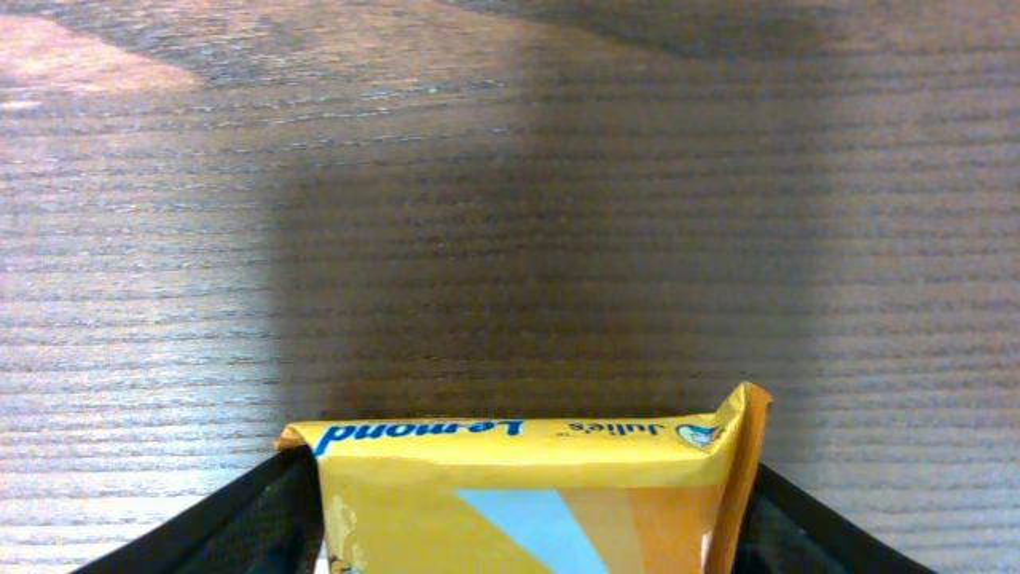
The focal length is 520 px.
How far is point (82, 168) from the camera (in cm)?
8.7
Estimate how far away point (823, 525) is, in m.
0.065
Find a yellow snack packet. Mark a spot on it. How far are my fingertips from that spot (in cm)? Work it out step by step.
Where the fingertips would meet: at (508, 470), depth ~ 9.5 cm
Yellow snack packet: at (480, 495), depth ~ 7.2 cm
Forward = object depth - fingertip depth = 7.2 - 9.5 = -2.3 cm
Right of the fingertips ~ -0.4 cm
Down from the fingertips ~ -0.5 cm
Total distance = sqrt(forward**2 + right**2 + down**2) = sqrt((-2.3)**2 + (-0.4)**2 + (-0.5)**2) = 2.4 cm
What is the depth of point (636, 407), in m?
0.094
